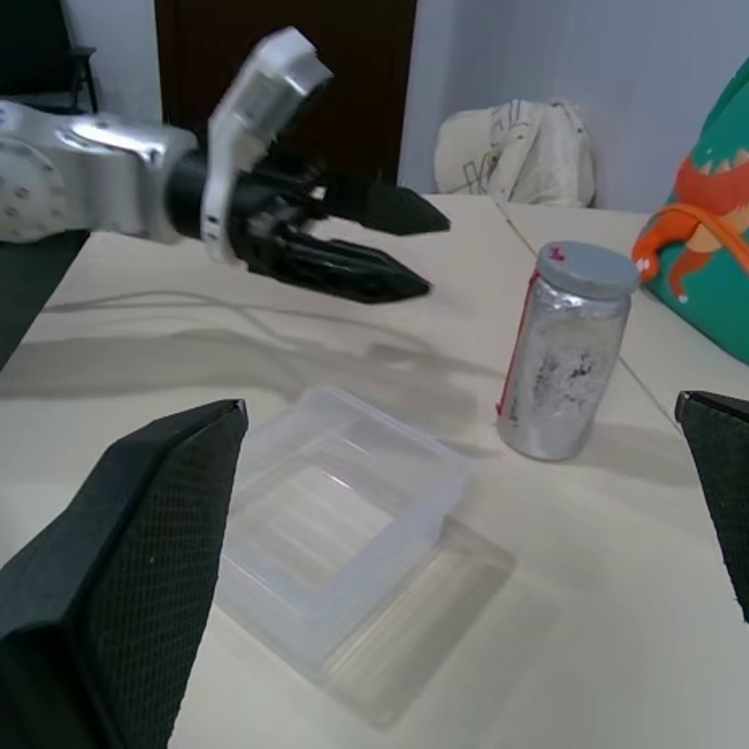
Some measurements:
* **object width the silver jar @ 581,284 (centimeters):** 5.4
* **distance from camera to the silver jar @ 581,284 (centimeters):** 31.2
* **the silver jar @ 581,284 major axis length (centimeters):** 12.2
